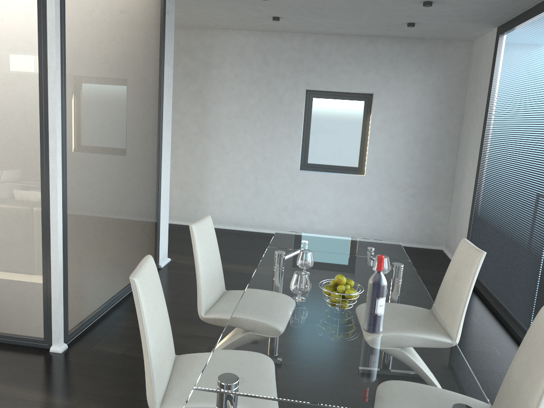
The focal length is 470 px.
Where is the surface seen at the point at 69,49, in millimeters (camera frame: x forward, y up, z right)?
(2889, 950, -1243)

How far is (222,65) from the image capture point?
6.33 meters

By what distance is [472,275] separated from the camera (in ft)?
8.25

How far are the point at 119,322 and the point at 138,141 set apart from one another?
1.52 m

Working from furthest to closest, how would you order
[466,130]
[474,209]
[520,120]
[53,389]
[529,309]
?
[466,130] > [474,209] > [520,120] > [529,309] > [53,389]

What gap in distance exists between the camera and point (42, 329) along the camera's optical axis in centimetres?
307

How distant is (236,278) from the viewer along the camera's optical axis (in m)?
4.67

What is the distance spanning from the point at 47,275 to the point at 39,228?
0.31 m

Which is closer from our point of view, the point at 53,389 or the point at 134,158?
the point at 53,389

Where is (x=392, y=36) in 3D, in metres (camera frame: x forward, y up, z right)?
(5.92, 2.11, 1.51)

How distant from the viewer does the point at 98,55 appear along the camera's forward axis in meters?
3.25

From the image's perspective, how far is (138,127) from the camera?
403 centimetres

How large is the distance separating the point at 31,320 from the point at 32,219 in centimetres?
68

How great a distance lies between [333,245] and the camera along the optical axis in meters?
3.32

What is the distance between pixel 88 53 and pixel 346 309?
2.35 metres

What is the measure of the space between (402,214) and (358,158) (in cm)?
98

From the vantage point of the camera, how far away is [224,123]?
6464 millimetres

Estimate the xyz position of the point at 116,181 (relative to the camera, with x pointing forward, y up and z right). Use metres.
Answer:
(3.70, 0.18, -1.22)

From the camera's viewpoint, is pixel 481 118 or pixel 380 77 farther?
pixel 380 77

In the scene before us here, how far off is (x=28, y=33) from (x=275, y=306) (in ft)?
7.01

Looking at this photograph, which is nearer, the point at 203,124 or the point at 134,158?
the point at 134,158

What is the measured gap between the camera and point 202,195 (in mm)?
6676

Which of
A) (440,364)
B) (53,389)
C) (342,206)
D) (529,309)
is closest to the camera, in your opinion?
(440,364)
